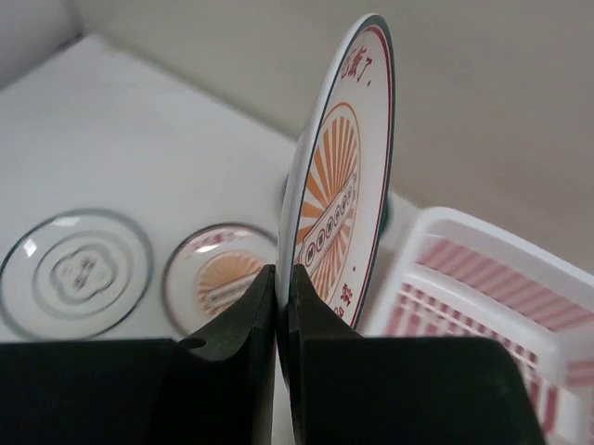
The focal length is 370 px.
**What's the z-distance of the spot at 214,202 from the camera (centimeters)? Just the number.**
55.6

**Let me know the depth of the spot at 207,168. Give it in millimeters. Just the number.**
582

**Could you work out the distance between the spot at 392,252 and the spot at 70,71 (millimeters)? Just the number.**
627

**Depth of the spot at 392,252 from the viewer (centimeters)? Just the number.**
57.0

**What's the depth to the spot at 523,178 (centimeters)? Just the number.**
49.6

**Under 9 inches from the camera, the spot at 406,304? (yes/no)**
No

